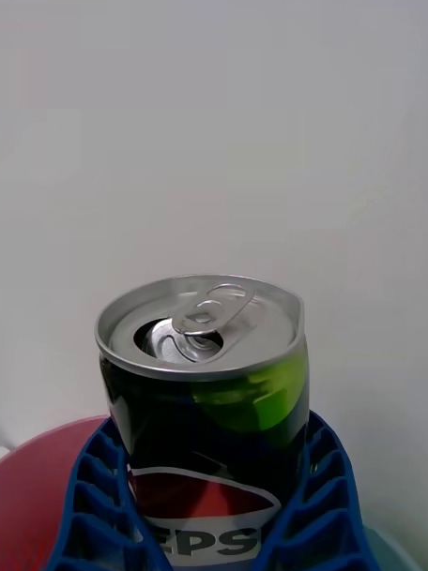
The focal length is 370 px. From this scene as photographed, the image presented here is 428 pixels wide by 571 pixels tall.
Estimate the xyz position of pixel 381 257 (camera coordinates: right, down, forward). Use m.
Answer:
(0.096, -0.016, 0.212)

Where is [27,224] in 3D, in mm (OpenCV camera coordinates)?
(-193, -63, 378)

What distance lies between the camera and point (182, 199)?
263 mm

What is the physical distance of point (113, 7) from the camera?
0.236 m

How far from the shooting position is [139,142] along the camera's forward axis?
0.863 feet

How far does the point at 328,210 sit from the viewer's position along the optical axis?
0.218 m

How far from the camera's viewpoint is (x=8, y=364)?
0.536 meters

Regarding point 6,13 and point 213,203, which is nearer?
point 213,203

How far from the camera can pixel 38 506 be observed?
0.321 meters

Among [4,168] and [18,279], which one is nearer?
[4,168]

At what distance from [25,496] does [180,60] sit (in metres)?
0.368

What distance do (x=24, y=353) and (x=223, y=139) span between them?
0.412 m

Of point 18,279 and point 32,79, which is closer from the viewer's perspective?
point 32,79

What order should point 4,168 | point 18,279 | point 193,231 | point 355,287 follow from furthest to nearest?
point 18,279 > point 4,168 > point 193,231 > point 355,287

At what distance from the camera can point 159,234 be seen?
0.285 meters

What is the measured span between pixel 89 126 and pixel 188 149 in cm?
8.9

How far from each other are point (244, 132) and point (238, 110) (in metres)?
0.013

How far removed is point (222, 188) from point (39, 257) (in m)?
0.237

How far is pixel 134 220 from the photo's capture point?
29.1cm

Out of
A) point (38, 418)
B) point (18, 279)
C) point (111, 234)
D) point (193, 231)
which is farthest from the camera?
point (38, 418)

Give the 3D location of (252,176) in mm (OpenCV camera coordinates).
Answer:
(24, -68, 233)

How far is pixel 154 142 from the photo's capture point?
0.845 ft

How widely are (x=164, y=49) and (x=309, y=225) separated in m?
0.143
